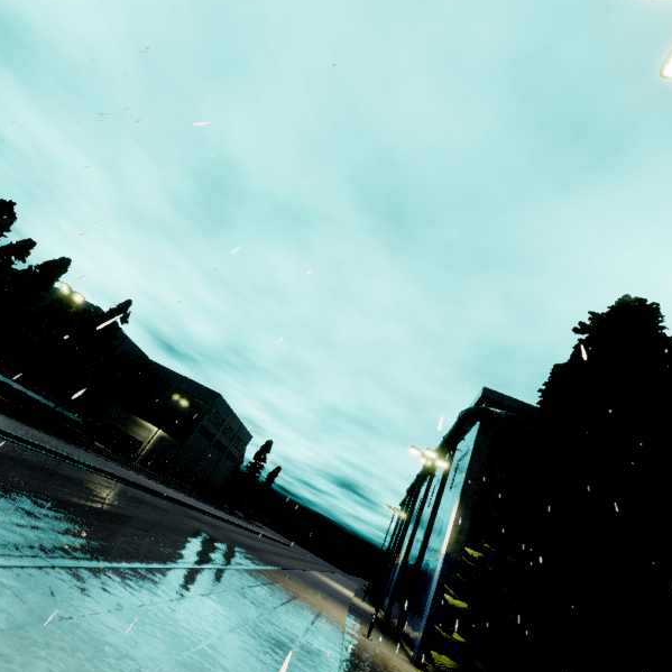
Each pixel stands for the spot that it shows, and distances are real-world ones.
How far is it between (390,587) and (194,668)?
4527cm

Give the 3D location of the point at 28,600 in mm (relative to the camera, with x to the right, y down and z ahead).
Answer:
(-3894, 3343, 4665)

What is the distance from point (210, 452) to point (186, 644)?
6769 cm

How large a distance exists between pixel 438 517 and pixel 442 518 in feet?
7.34

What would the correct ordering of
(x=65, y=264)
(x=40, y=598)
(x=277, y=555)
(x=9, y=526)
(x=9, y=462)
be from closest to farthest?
1. (x=40, y=598)
2. (x=9, y=526)
3. (x=9, y=462)
4. (x=277, y=555)
5. (x=65, y=264)

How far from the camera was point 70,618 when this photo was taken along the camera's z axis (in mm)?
4806

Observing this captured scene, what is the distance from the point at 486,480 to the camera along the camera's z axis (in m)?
22.9

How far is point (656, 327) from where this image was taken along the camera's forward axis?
12883 millimetres

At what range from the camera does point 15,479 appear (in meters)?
10.9

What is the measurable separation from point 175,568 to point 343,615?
1432 centimetres

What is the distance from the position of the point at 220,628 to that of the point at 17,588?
167 inches

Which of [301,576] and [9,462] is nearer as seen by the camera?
[9,462]

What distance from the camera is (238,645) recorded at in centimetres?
721

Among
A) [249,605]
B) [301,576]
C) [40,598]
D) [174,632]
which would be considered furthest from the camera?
[301,576]

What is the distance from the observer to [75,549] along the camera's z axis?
821cm

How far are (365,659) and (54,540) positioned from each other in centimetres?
1156

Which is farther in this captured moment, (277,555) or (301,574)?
(277,555)

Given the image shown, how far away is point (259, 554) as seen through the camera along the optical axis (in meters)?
29.5

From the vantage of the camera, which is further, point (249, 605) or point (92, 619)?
point (249, 605)

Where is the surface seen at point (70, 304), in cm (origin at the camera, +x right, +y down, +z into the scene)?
(-3506, -434, 4749)

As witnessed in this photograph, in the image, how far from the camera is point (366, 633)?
20084mm

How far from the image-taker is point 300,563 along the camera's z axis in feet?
152

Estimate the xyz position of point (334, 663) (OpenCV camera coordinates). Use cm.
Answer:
(-1, 872, 984)
